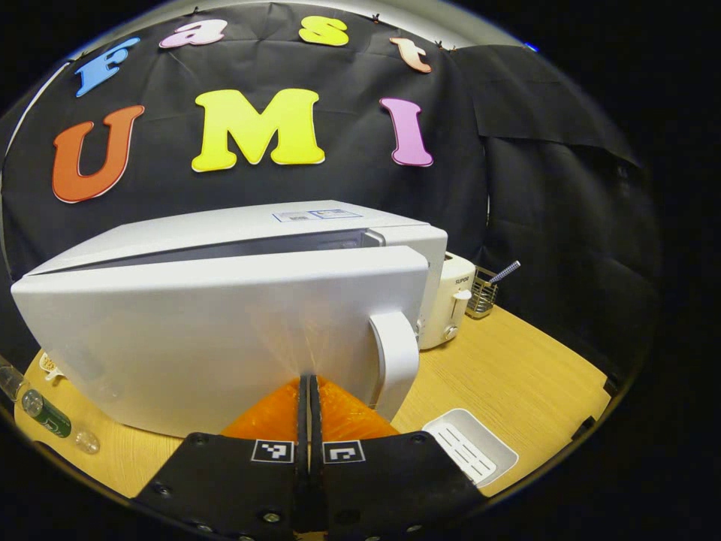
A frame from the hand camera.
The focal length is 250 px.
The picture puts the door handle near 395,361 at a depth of 0.12 m.
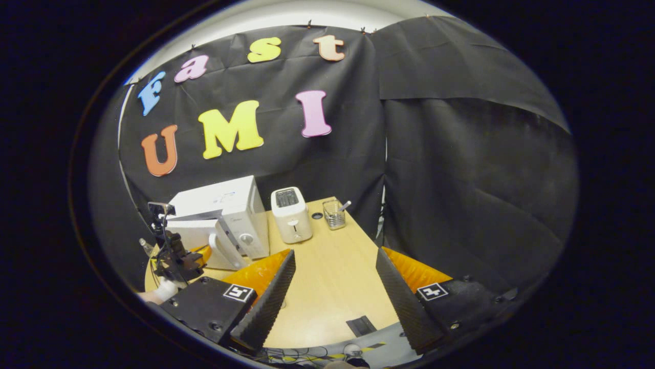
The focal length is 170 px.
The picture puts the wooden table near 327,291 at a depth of 0.40 m.
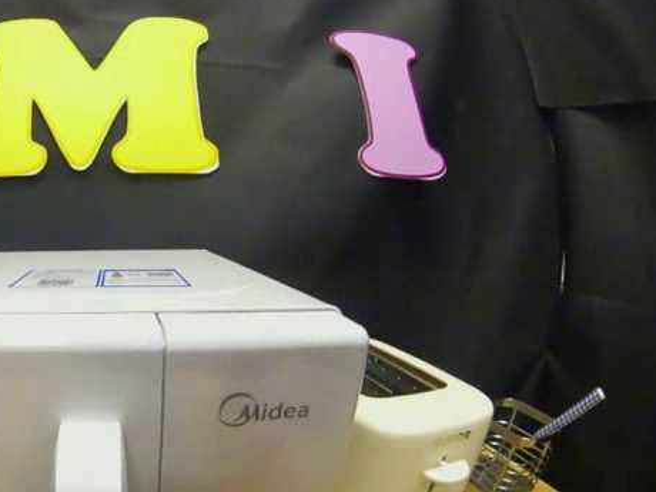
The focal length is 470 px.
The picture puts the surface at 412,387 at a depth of 0.31 m.
